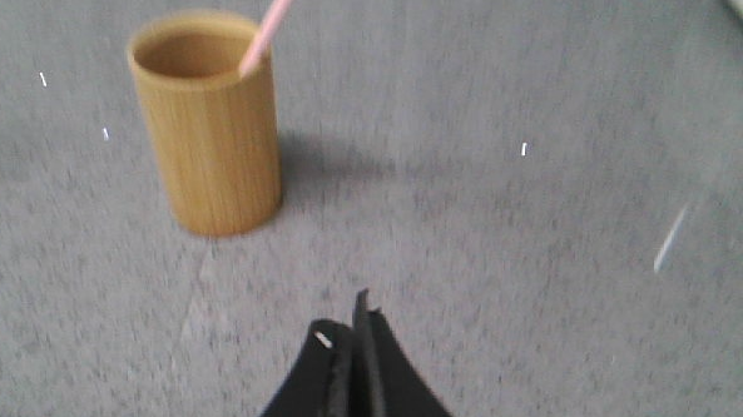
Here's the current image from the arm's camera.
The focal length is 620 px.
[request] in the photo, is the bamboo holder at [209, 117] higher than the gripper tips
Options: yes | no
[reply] yes
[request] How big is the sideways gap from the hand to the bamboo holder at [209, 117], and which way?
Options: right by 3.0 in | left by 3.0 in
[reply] left by 3.0 in
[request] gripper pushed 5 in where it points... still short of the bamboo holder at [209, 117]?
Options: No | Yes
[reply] Yes
